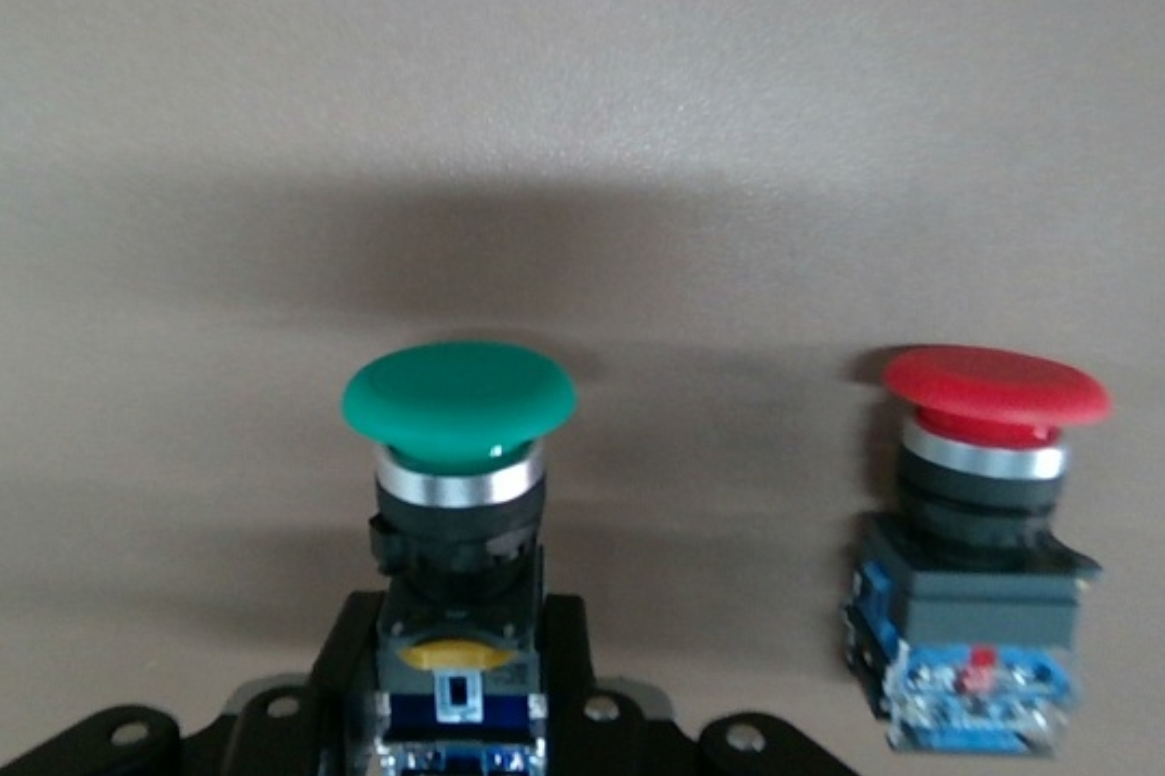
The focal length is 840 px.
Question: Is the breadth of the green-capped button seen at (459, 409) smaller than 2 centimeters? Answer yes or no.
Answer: no

